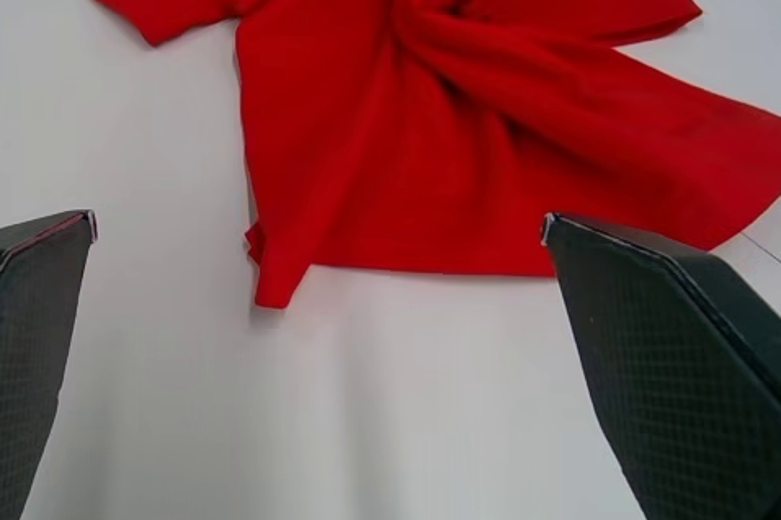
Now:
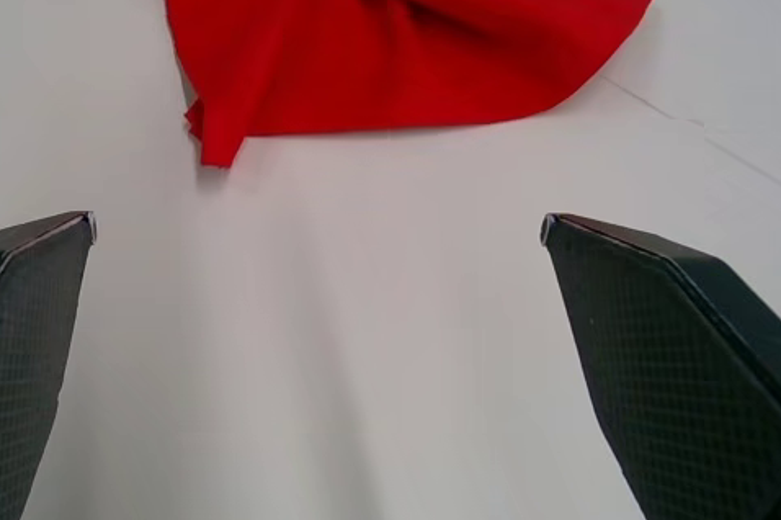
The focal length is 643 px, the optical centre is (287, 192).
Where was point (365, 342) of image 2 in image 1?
out of view
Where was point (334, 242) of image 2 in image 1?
[395, 417]
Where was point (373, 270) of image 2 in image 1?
[437, 462]
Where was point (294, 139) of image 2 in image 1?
[363, 276]
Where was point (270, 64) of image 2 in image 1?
[345, 185]
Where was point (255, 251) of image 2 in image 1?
[304, 415]
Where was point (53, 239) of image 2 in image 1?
on the gripper
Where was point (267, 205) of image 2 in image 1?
[323, 357]
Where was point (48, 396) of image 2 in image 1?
on the gripper
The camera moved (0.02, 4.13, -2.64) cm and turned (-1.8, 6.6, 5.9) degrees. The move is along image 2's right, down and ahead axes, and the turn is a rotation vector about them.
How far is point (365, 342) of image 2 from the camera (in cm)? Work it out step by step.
Same point in image 1: out of view, so can't triangulate
Estimated depth ≈ 19.7 cm
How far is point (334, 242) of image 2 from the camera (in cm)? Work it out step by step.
Same point in image 1: (395, 417)
Lens distortion: small
With the camera's turn undone = (395, 417) rotated by (1.8, -6.6, -5.9) degrees = (340, 383)
Disparity in y = 383 - 242 = 141 px
Pixels from centre = 383 - 192 = 191 px
Depth = (focal length * move down - pixels from centre * move ahead) / disparity = (643 * 4.13 - 191 * (-2.64)) / 141 = (2655.59 - (-504.24)) / 141 = 3159.83 / 141 = 22.4 cm
